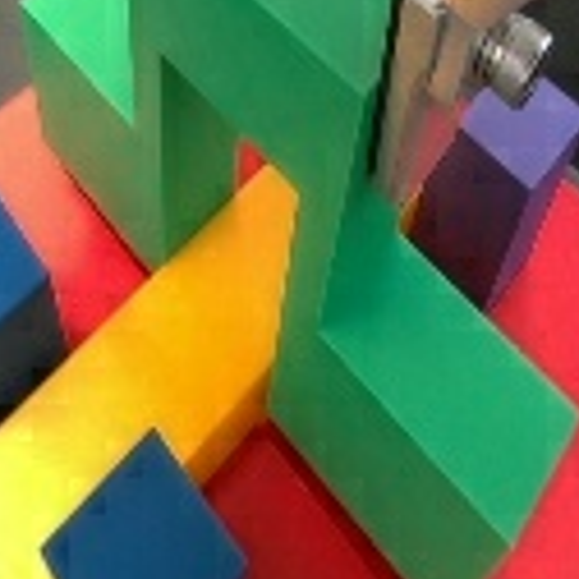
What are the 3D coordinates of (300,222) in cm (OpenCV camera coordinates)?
(0.2, -1.1, 14.9)

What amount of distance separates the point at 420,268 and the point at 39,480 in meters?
0.10

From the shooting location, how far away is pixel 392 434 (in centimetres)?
16.3

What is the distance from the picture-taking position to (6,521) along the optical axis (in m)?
0.17

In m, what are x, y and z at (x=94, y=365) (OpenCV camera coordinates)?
(-0.053, 0.015, 0.193)

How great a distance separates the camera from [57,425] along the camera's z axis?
186 millimetres

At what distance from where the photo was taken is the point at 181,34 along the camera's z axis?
15.0cm

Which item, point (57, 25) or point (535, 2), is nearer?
point (57, 25)

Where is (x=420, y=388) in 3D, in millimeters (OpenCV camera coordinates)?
(29, 16, 163)

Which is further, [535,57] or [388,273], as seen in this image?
[388,273]

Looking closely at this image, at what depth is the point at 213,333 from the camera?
0.20 meters

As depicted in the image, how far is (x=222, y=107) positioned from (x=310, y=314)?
4.0 centimetres

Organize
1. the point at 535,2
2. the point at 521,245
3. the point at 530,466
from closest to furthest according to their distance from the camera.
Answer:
the point at 530,466, the point at 521,245, the point at 535,2

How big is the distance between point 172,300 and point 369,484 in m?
0.07

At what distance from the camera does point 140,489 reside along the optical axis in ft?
0.50

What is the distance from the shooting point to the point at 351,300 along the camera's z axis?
0.558ft

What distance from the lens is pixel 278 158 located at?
145mm

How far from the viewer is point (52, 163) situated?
0.25 metres

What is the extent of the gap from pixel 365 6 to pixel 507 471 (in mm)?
79

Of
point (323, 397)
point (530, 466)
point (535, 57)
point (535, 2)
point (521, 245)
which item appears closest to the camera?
point (535, 57)

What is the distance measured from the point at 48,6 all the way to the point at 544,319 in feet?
0.57

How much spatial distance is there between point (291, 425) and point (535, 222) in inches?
3.54

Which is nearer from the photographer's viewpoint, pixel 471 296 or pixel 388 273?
pixel 388 273
